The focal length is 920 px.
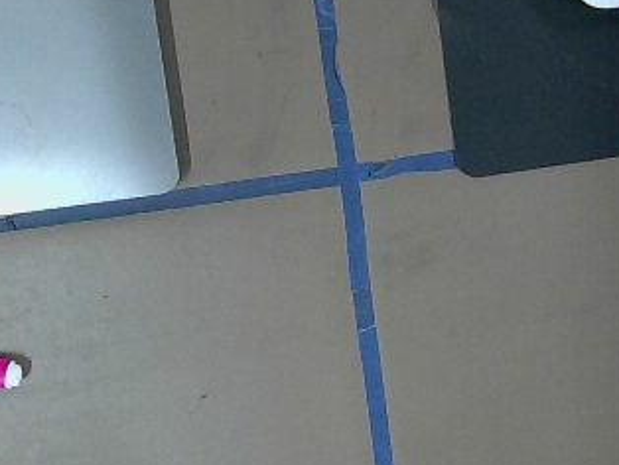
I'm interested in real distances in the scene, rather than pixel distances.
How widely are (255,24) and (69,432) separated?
0.243 m

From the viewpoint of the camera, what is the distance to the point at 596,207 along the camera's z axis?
49.6 centimetres

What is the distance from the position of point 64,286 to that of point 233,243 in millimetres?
94

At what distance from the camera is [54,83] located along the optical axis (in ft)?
1.541

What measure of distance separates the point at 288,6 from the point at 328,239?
0.124 m

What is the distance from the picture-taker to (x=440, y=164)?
19.23 inches

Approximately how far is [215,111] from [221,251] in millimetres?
75

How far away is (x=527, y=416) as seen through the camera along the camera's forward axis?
512 mm

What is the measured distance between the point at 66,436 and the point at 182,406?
6.7 cm

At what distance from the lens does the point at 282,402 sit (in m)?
0.504

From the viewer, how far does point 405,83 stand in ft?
1.579

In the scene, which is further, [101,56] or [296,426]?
[296,426]

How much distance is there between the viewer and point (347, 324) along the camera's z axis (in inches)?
19.66

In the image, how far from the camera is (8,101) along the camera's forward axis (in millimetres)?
470

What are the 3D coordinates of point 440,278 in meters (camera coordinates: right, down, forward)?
(0.070, 0.025, 0.498)

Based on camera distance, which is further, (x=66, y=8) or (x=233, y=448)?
(x=233, y=448)

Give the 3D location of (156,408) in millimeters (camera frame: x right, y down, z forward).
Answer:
(-84, 97, 502)

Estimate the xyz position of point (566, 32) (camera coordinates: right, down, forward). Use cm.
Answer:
(13.3, -10.4, 48.1)

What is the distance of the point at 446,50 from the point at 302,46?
0.075 meters

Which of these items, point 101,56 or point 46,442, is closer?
point 101,56

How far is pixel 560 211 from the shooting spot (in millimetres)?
495
